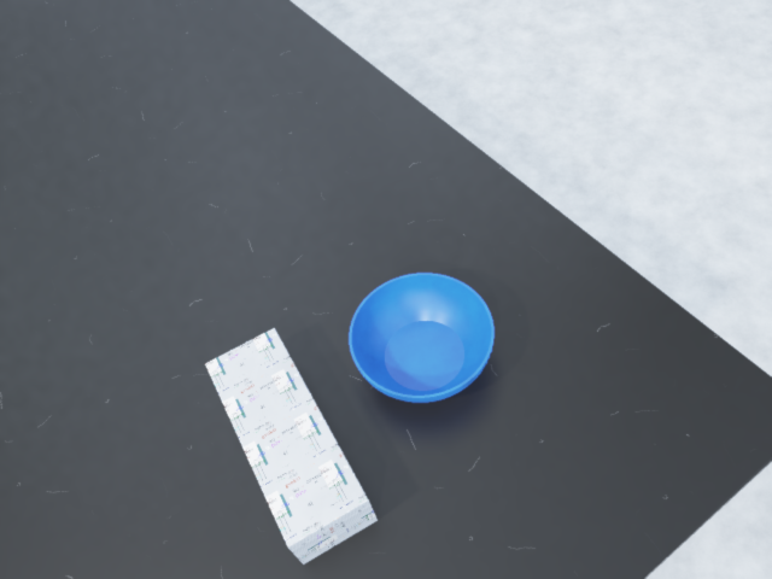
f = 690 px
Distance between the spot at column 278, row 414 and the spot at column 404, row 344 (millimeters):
172
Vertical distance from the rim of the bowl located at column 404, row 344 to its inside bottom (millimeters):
49
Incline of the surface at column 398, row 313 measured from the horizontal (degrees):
47
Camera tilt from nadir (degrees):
35
